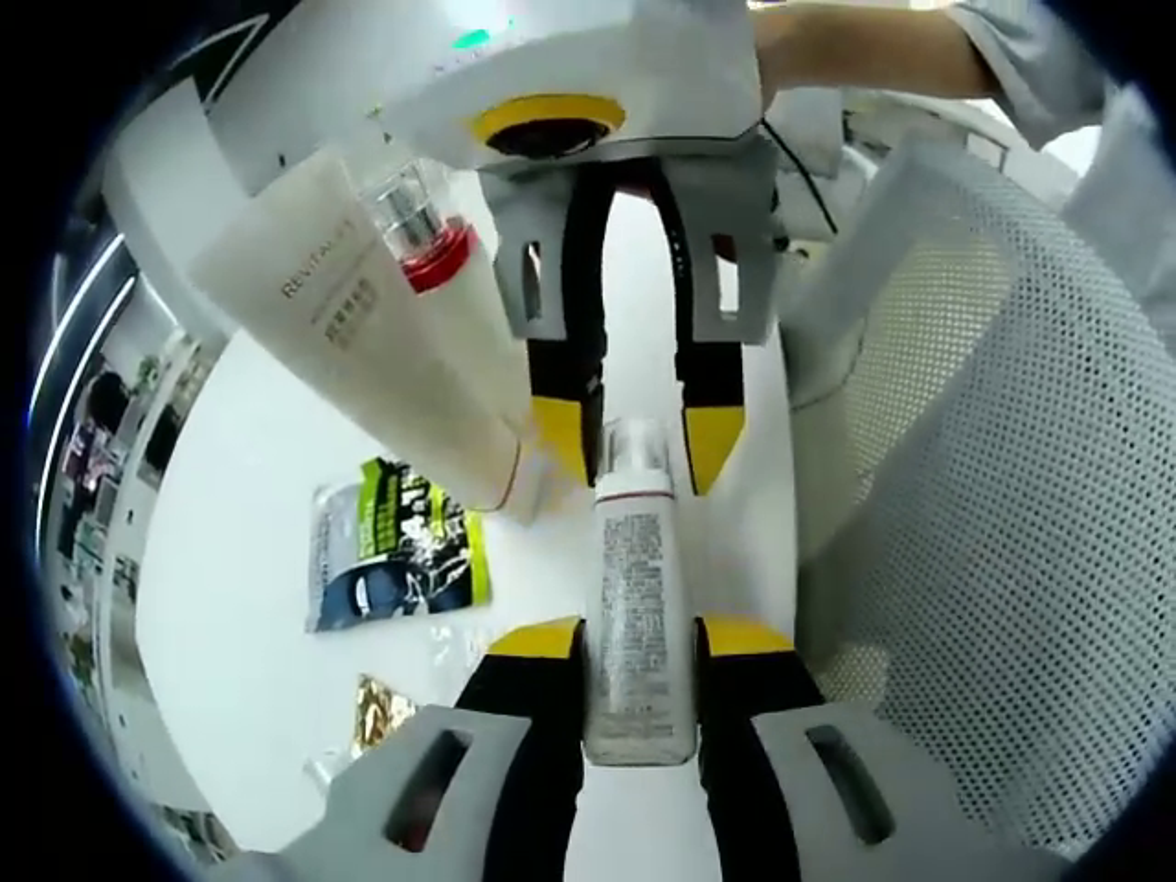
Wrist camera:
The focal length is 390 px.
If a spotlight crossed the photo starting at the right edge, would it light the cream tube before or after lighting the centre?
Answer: after
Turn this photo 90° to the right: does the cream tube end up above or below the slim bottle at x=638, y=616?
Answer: above
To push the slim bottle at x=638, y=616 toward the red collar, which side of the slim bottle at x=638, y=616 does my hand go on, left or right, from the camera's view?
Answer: right
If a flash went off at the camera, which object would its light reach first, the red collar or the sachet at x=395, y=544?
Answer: the red collar
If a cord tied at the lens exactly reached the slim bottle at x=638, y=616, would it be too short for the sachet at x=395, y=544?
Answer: yes
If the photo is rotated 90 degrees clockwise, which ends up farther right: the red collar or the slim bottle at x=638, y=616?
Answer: the red collar
